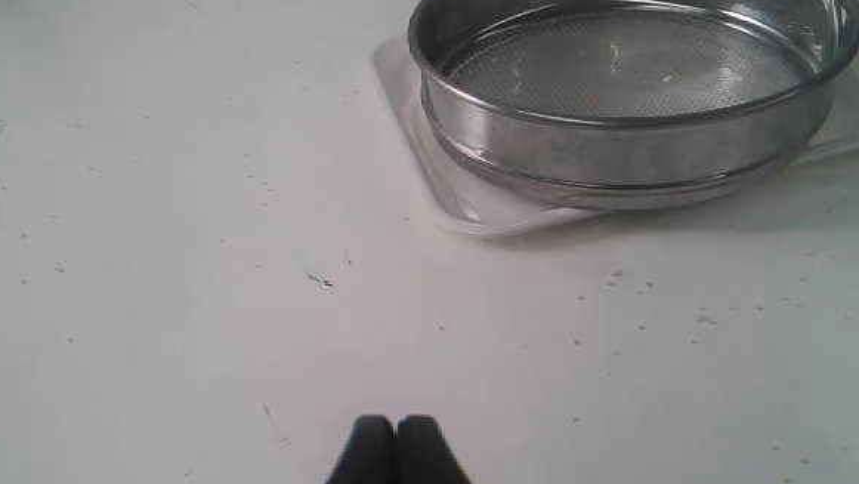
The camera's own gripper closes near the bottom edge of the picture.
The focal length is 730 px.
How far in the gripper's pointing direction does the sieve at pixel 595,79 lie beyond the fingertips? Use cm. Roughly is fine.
32 centimetres
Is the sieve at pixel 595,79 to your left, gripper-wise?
no
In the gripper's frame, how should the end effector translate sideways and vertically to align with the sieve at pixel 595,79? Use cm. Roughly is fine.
right by 12 centimetres and up by 3 centimetres
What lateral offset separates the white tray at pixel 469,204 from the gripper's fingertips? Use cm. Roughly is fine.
right by 4 centimetres
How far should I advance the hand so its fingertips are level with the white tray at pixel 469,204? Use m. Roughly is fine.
0.24 metres
